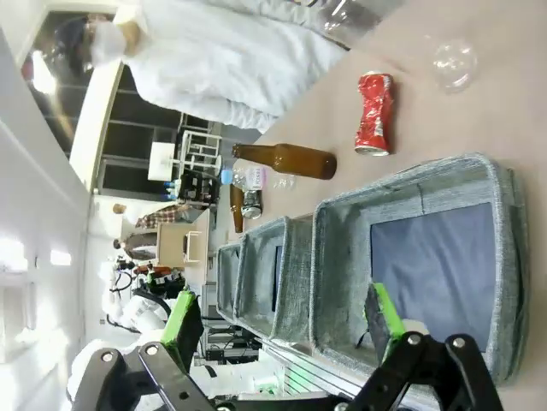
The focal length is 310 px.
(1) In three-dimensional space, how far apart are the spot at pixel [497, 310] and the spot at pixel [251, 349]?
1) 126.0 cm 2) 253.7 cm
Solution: 2
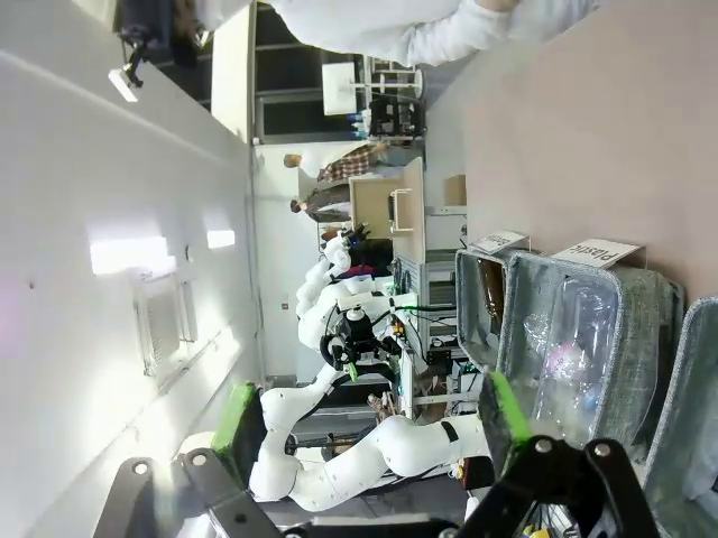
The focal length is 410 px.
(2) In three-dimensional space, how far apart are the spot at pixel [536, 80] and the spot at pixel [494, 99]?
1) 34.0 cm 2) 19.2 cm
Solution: 2
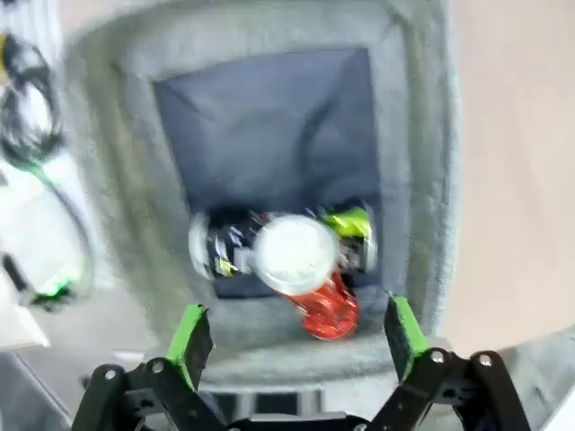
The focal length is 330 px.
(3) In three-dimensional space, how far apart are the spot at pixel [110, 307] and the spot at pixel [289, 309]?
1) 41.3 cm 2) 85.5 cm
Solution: 1
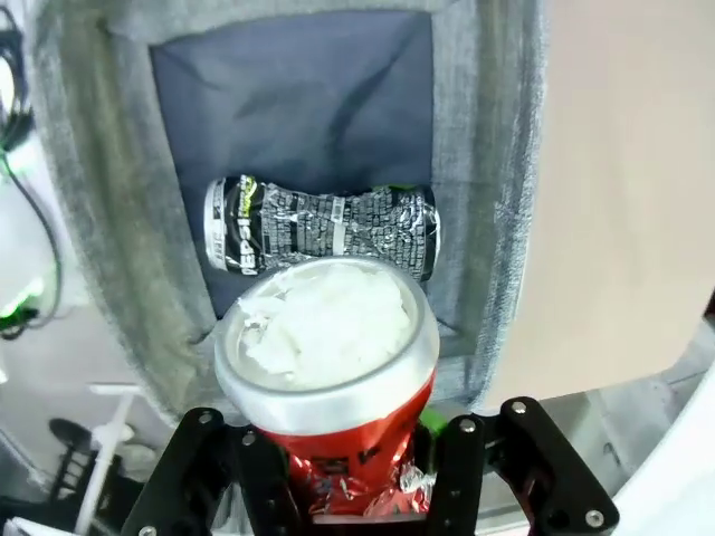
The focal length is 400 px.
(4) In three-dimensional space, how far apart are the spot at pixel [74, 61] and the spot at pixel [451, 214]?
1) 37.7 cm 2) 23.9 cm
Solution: 2
